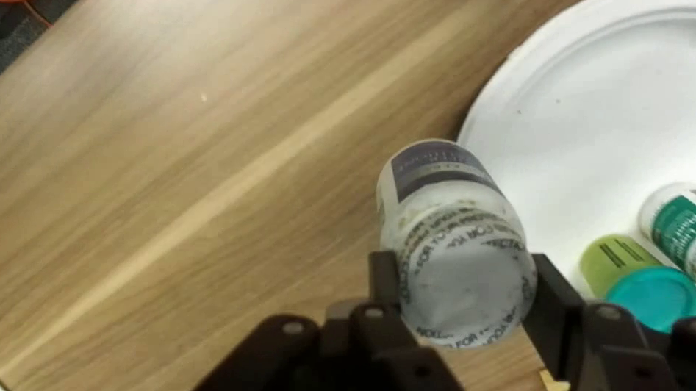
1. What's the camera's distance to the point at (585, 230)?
326 millimeters
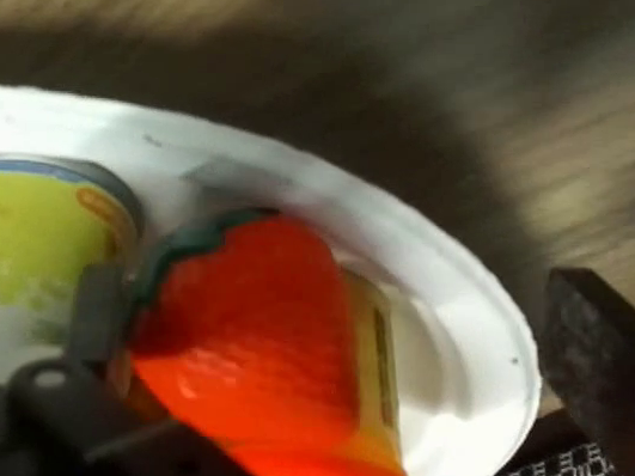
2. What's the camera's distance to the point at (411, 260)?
177 millimeters
